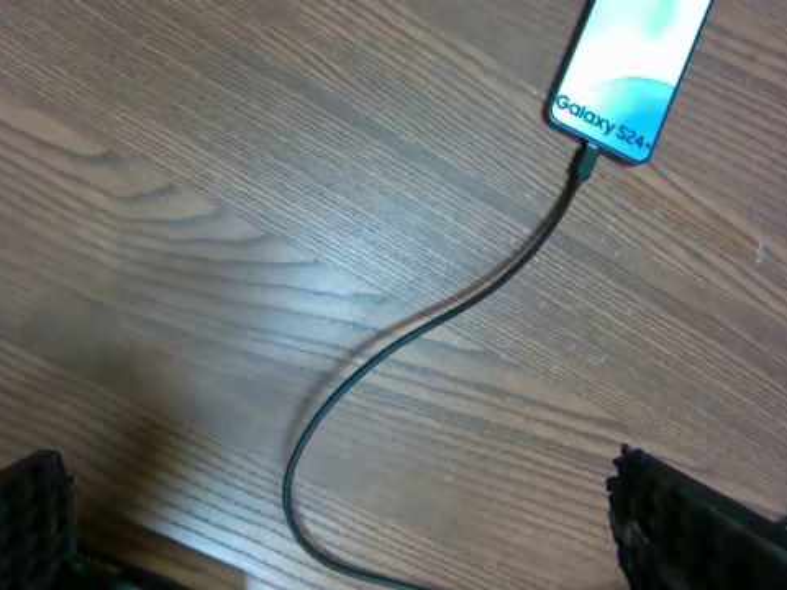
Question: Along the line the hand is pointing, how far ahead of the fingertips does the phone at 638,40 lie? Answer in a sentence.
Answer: The along-axis distance from the fingertips to the phone at 638,40 works out to 30.5 centimetres.

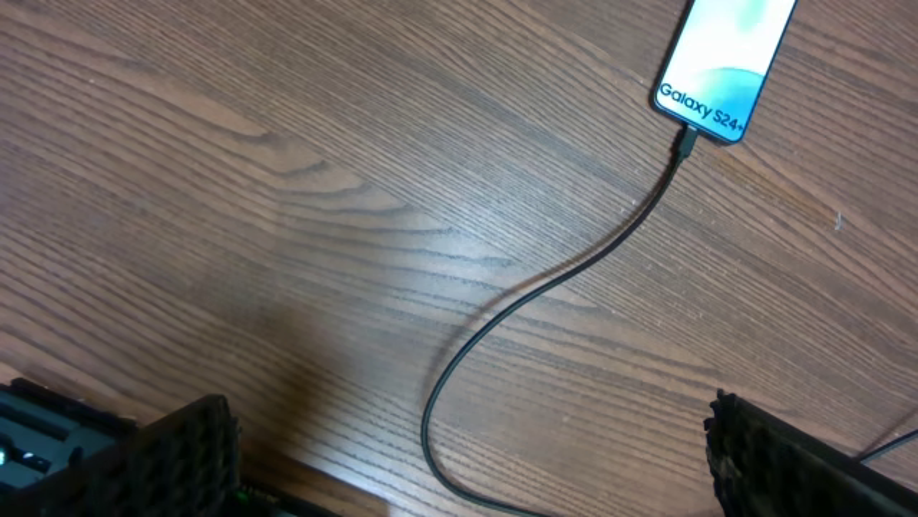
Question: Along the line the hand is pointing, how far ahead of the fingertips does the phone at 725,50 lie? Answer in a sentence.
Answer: The along-axis distance from the fingertips to the phone at 725,50 works out to 29.9 centimetres.

